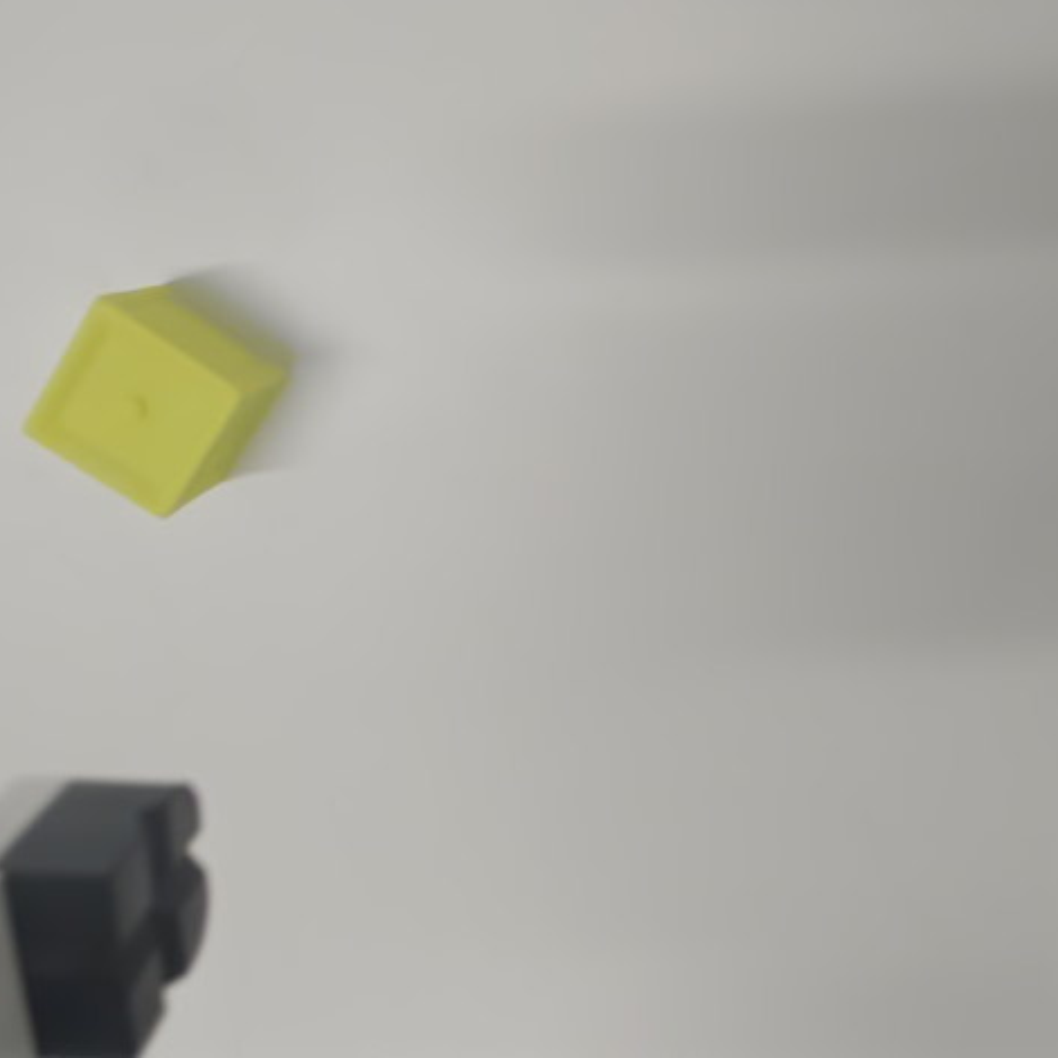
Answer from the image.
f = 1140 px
Prompt: What gripper opening do I need for the yellow cube at (156,401)?
1. 7.3 centimeters 2. 11.9 centimeters
Response: 1

